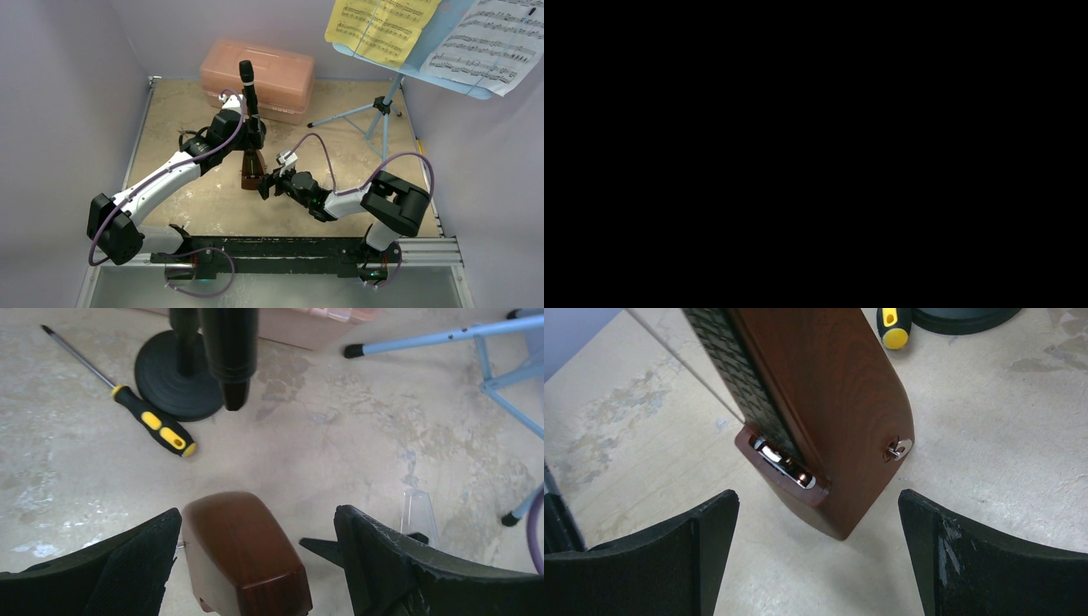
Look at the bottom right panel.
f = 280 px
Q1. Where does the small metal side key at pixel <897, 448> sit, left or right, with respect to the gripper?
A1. Right

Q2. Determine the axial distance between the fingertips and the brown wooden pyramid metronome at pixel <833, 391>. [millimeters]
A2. 24 mm

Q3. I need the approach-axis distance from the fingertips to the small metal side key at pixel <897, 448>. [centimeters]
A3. 4.6 cm

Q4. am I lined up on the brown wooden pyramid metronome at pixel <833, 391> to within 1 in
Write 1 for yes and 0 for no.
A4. 0

